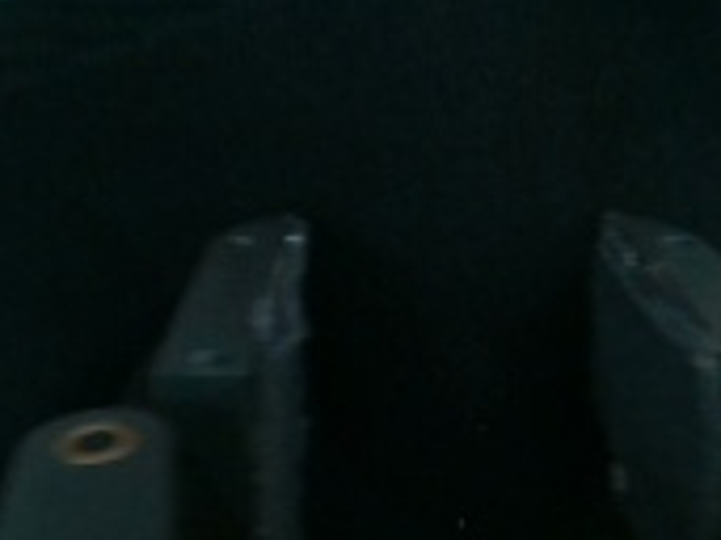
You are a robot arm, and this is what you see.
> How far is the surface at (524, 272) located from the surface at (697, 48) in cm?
3 centimetres
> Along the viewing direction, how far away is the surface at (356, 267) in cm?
10 centimetres
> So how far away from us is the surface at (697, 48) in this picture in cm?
10 centimetres
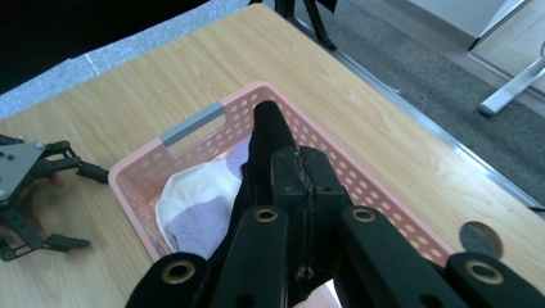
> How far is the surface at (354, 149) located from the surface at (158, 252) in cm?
28 centimetres
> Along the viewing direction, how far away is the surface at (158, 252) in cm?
25 centimetres
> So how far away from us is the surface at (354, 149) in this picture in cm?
40 centimetres
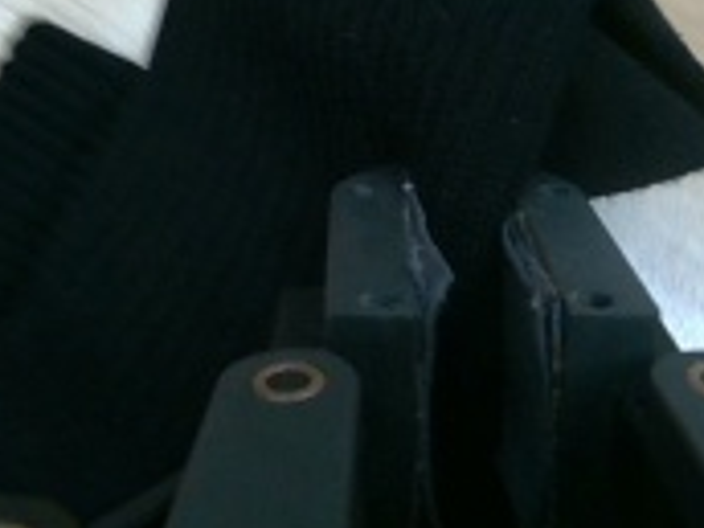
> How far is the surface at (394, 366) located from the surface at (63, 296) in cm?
5 centimetres
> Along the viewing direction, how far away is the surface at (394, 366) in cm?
8 centimetres
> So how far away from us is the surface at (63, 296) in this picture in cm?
11 centimetres
